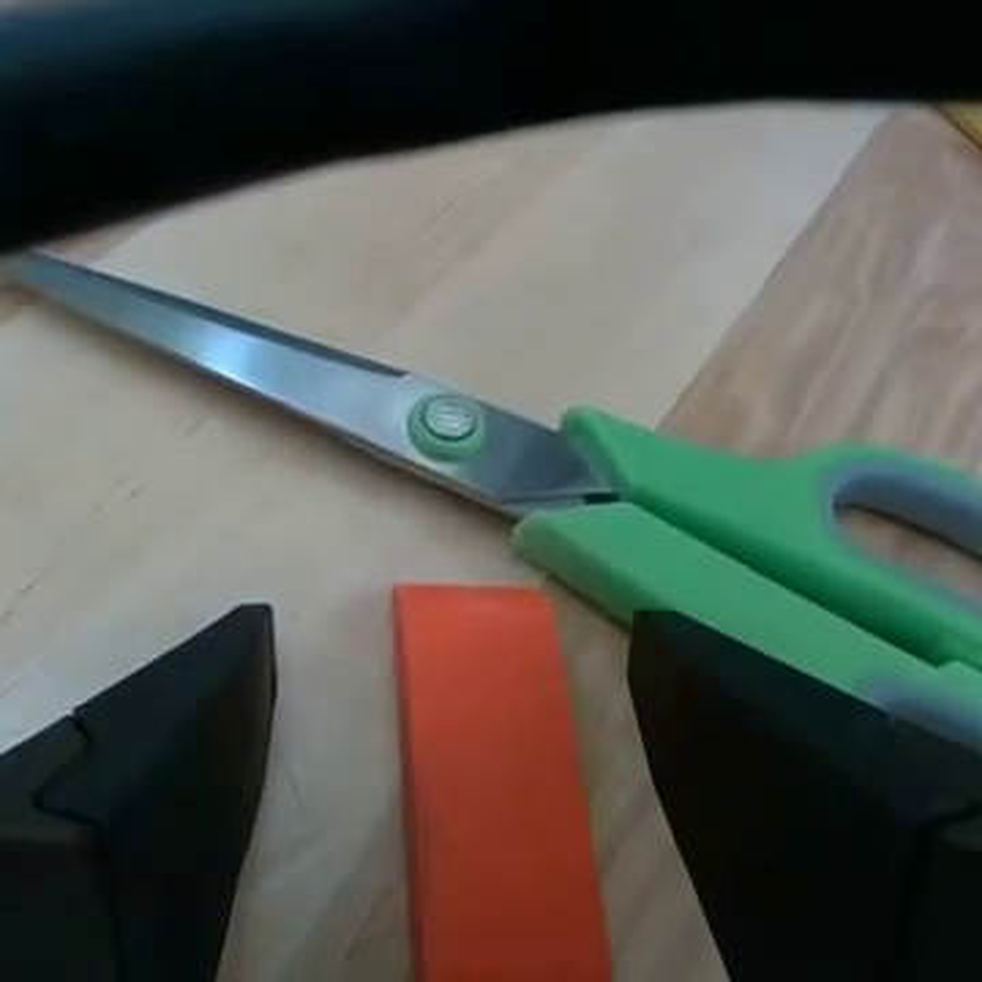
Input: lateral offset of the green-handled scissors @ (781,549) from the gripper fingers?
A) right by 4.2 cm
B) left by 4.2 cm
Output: A) right by 4.2 cm
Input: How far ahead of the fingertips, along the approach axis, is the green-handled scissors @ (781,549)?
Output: 0.8 cm
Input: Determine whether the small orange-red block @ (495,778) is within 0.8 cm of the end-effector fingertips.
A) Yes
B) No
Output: B) No
